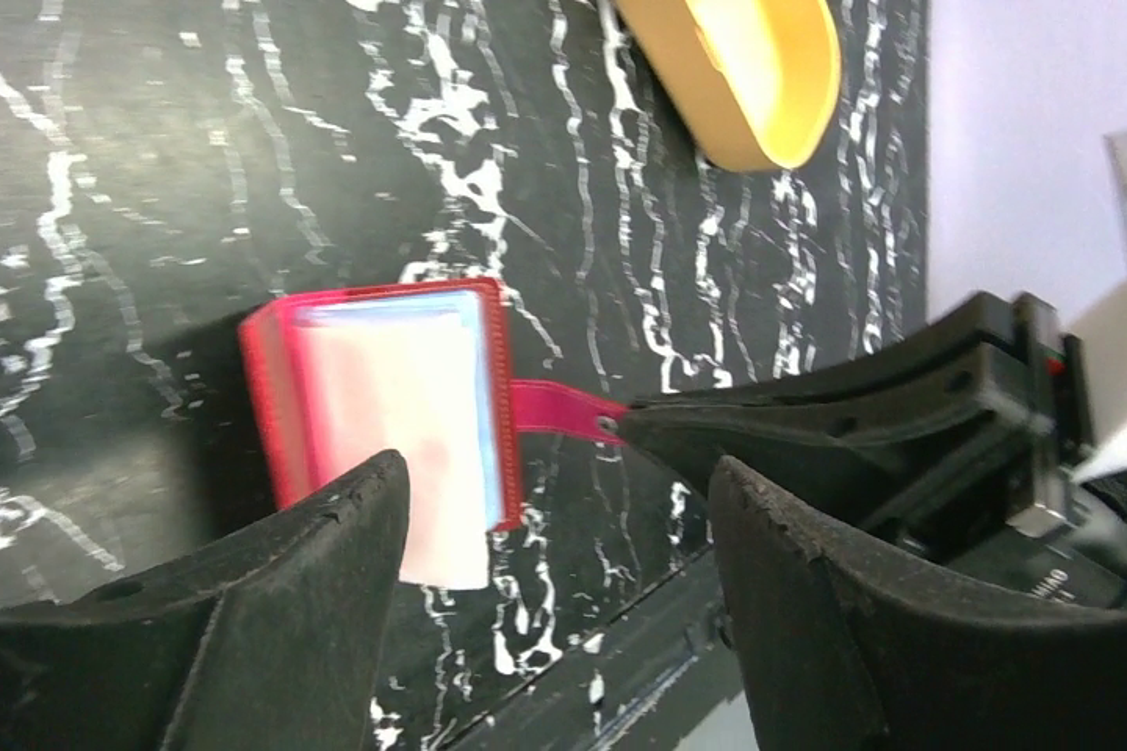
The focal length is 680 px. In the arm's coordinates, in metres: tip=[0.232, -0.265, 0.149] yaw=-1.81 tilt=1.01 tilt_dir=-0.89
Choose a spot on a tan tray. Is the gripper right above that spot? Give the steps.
Tan tray: pixel (780, 71)
Going straight down, the gripper lands at: (384, 415)
Error right in the picture ≈ 0.284 m
Error up in the picture ≈ 0.167 m
Picture right, in the arm's axes = (cos(yaw), sin(yaw)) = (cos(-1.81), sin(-1.81)) = (-0.237, -0.972)
Picture up, in the arm's axes = (-sin(yaw), cos(yaw)) = (0.972, -0.237)
Move = error right · picture right + error up · picture up = 0.284 · (-0.237, -0.972) + 0.167 · (0.972, -0.237) = (0.095, -0.316) m
Target = tip + move = (0.232, -0.265) + (0.095, -0.316) = (0.327, -0.581) m
Length of the move = √(0.095² + (-0.316)²) = 0.330 m
Lined up (within 0.02 m)? 0.330 ≥ 0.02, so no
